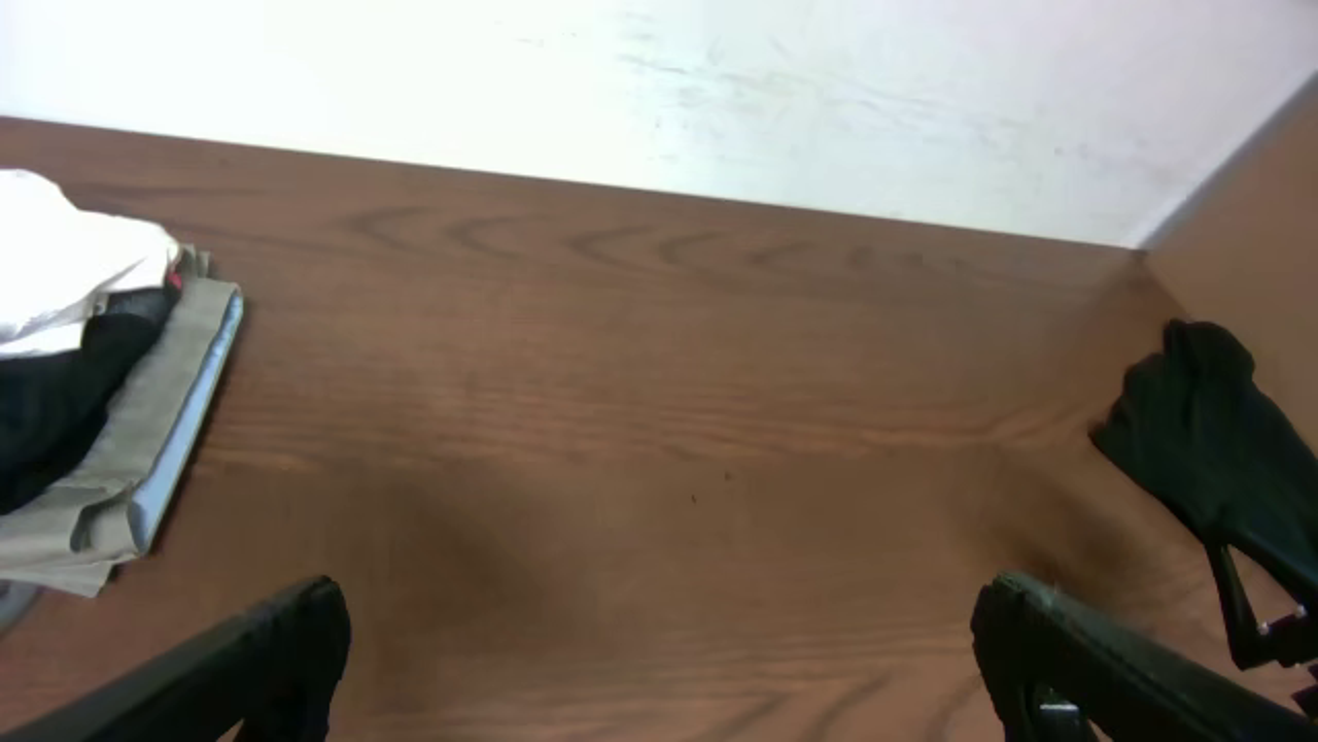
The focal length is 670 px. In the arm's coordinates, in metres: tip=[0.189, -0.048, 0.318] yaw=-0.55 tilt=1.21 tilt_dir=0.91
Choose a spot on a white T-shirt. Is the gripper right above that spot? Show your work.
White T-shirt: at (62, 258)
Going straight down, the gripper lands: below the image
Offset right in the image ≈ -0.280 m
Offset up in the image ≈ 0.252 m
Image right, in the arm's axes = (cos(yaw), sin(yaw)) = (cos(-0.55), sin(-0.55)) = (0.853, -0.523)
Image up, in the arm's axes = (-sin(yaw), cos(yaw)) = (0.523, 0.853)
Move = offset right * image right + offset up * image up = -0.280 * (0.853, -0.523) + 0.252 * (0.523, 0.853) = (-0.107, 0.361) m
Target = tip + move = (0.189, -0.048) + (-0.107, 0.361) = (0.082, 0.313) m
Length of the move = sqrt((-0.107)^2 + 0.361^2) = 0.377 m
Lined up (within 0.02 m)? 0.377 >= 0.02, so no
